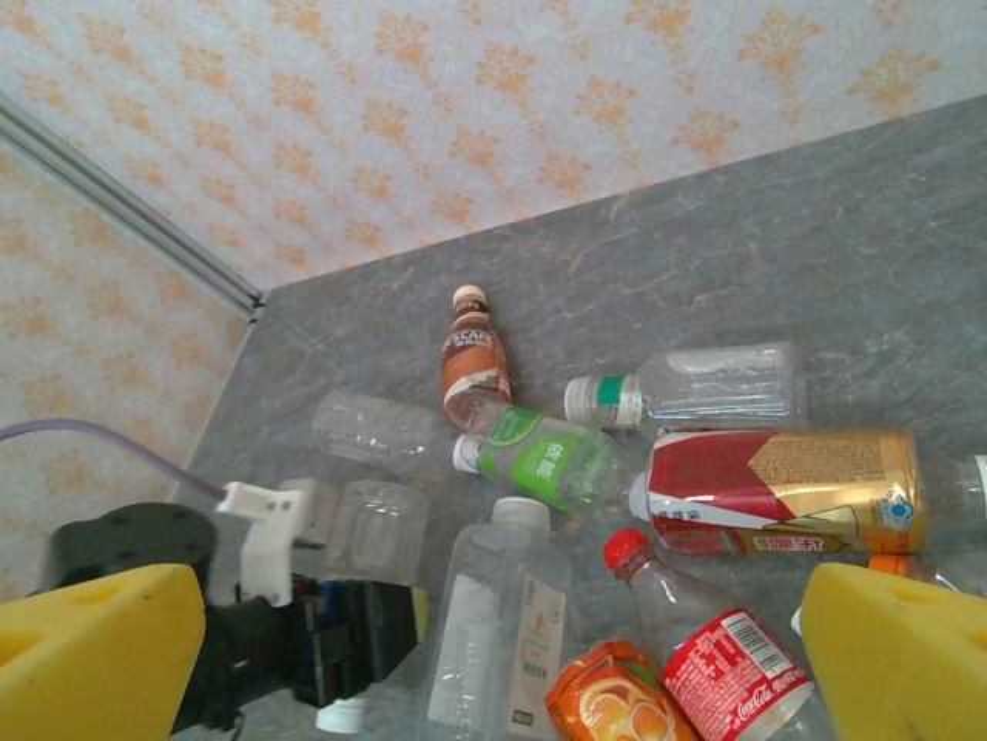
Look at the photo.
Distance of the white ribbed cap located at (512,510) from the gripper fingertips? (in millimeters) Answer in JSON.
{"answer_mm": 327}
